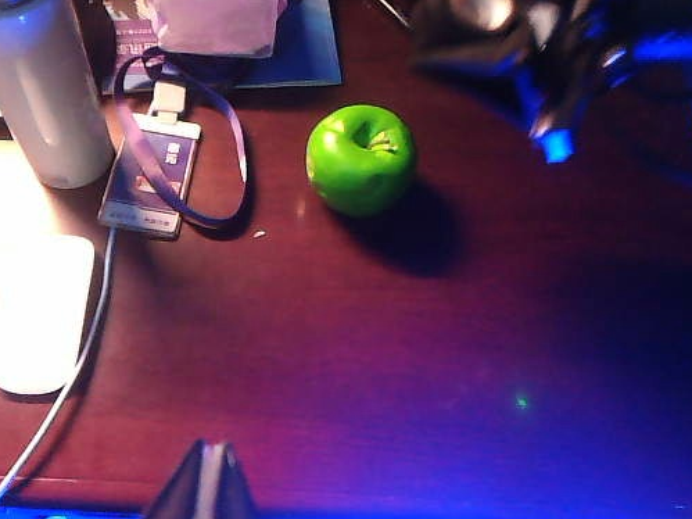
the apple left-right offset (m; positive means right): 0.069
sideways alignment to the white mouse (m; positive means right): -0.151
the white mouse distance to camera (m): 0.439
